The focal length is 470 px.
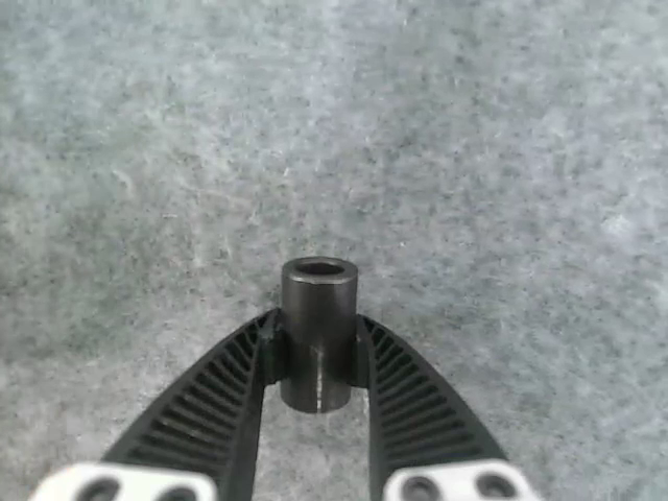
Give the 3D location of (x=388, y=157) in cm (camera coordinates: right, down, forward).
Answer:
(1.4, -2.8, 14.2)

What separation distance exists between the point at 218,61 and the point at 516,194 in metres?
0.099

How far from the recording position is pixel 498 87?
14.1cm

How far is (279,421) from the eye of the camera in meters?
0.140

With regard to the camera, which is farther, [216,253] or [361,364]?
[216,253]

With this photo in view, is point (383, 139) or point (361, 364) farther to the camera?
point (383, 139)

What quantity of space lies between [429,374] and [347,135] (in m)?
0.076

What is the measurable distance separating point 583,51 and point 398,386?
0.114 m

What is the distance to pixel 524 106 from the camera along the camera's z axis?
141 mm

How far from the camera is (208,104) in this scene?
0.145m

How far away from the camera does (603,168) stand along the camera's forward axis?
13.9 centimetres

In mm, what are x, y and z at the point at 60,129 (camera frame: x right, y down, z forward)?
(-88, -38, 147)

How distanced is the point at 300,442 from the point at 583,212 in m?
0.108

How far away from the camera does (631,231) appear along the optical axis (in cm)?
13.8

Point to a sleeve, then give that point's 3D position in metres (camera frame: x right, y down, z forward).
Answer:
[318, 360], at (-0.006, 0.027, 0.118)

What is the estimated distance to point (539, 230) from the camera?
13.9 centimetres

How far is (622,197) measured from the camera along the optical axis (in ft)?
0.454
